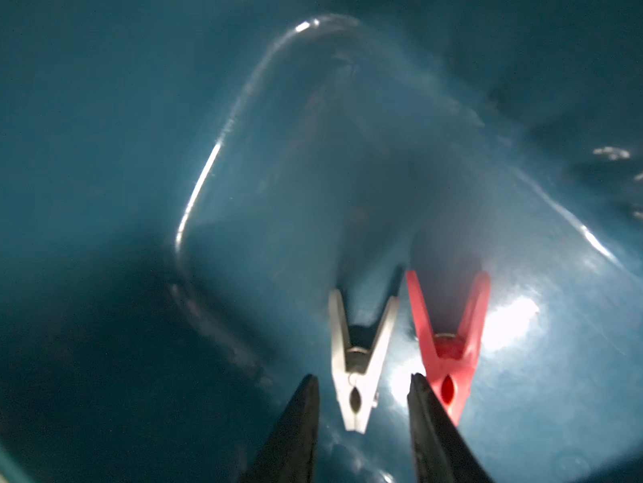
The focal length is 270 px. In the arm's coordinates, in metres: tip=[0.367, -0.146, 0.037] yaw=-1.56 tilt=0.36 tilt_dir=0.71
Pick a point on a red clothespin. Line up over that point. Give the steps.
Red clothespin: at (449, 353)
Going straight down, the gripper lands at: (365, 366)
Offset right in the image ≈ 0.031 m
Offset up in the image ≈ 0.011 m
Image right, in the arm's axes = (cos(yaw), sin(yaw)) = (cos(-1.56), sin(-1.56)) = (0.011, -1.000)
Image up, in the arm's axes = (-sin(yaw), cos(yaw)) = (1.000, 0.011)
Move = offset right × image right + offset up × image up = 0.031 × (0.011, -1.000) + 0.011 × (1.000, 0.011) = (0.011, -0.031) m
Target = tip + move = (0.367, -0.146) + (0.011, -0.031) = (0.378, -0.177) m
Length of the move = √(0.011² + (-0.031)²) = 0.033 m
Lined up before the move (within 0.02 m)? 0.033 ≥ 0.02, so no
